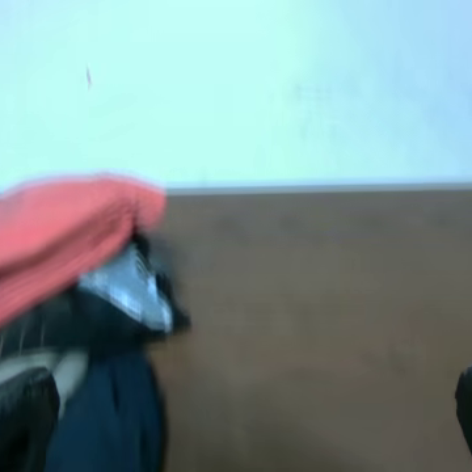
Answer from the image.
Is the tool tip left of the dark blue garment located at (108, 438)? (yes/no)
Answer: No.
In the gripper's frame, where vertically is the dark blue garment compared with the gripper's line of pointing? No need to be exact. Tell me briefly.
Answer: Should be 0.16 m down.
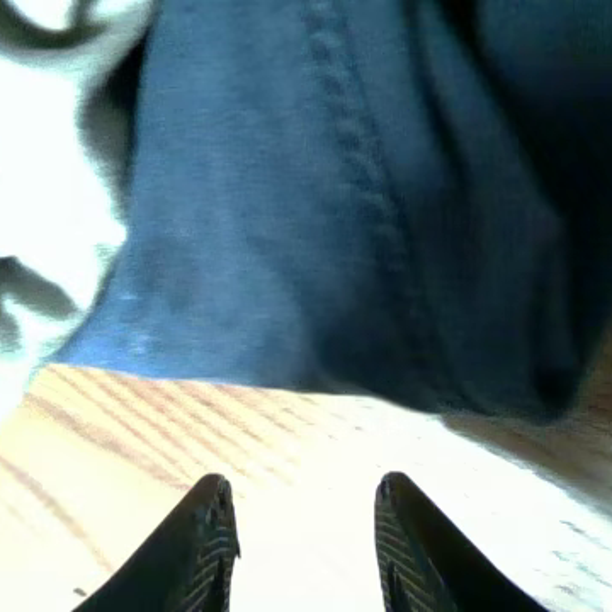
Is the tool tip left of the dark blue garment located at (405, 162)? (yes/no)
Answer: Yes.
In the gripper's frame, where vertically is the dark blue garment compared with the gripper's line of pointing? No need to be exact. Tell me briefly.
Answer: Should be 0.06 m up.
